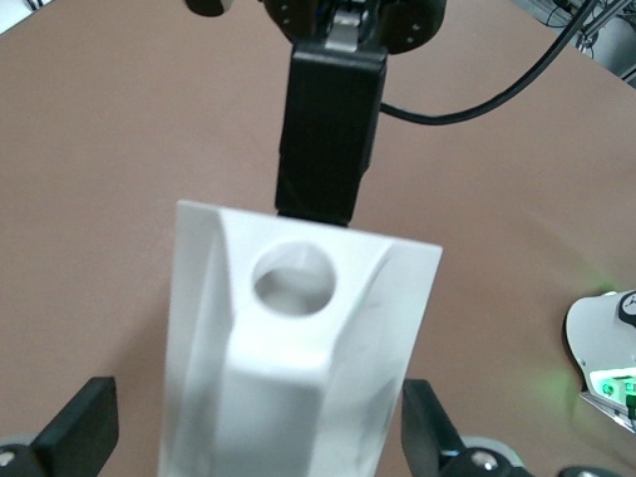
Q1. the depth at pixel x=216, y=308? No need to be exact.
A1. 155 millimetres.

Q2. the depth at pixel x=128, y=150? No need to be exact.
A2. 641 millimetres.

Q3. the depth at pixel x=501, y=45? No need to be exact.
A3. 1020 millimetres.

